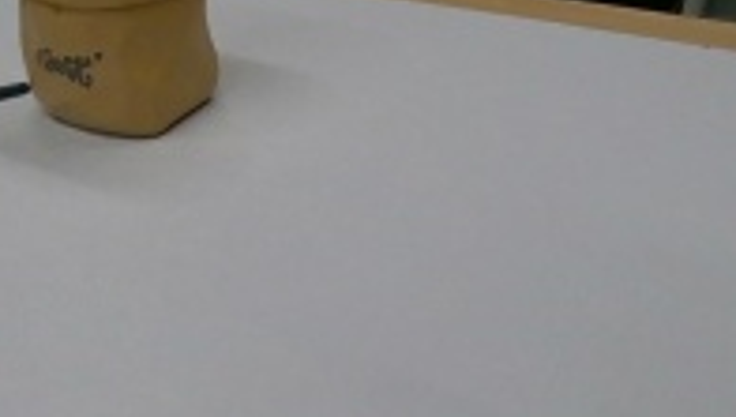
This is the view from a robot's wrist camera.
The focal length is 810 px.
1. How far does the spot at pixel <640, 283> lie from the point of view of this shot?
approximately 26.2 cm
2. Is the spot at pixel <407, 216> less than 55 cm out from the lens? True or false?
true
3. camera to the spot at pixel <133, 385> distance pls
approximately 22.2 cm
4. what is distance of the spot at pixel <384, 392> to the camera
approximately 22.1 cm
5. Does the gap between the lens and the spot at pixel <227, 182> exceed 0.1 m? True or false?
true
